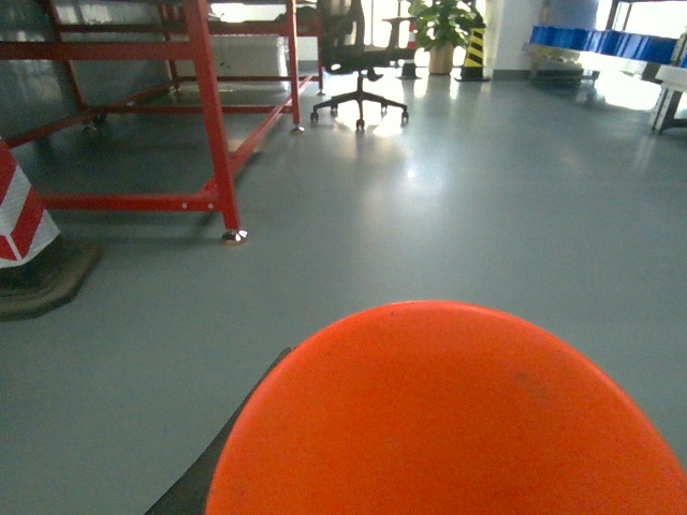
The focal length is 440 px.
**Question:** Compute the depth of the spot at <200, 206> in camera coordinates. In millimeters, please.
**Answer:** 1343 millimeters

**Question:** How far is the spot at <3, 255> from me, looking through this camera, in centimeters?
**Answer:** 106.6 centimeters

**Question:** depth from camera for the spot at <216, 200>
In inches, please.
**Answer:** 52.4 inches

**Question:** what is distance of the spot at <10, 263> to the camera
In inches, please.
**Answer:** 42.4 inches

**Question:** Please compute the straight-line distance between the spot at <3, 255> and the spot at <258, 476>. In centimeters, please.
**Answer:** 125.0 centimeters

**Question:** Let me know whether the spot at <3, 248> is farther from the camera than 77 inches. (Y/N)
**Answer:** N

